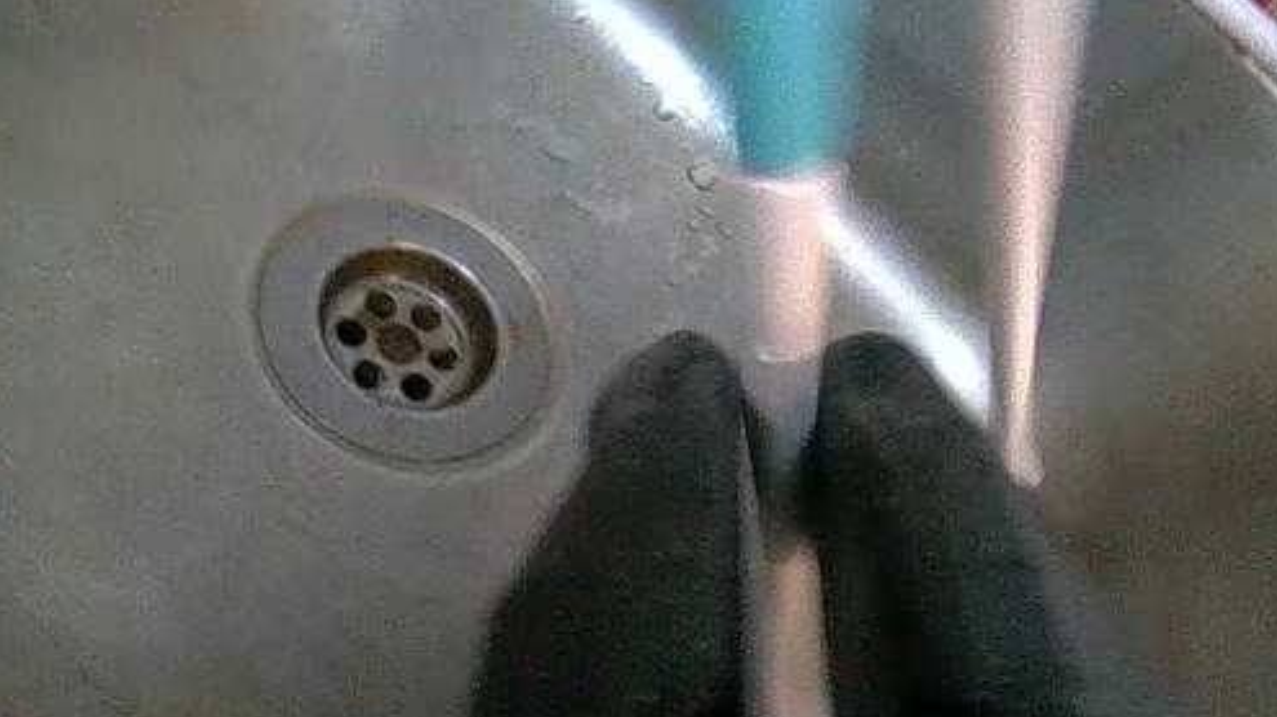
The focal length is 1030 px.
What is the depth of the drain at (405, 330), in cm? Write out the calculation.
Physical size ≈ 7.8 cm
Endpoints: (261, 330), (545, 330)
Size in the image = 545 − 261 = 284 px
Distance from the camera = focal length × physical size / size in the image = 1030 × 7.8 / 284 = 28.3 cm
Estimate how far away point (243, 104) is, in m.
0.28
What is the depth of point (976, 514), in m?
0.07
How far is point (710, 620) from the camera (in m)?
0.06
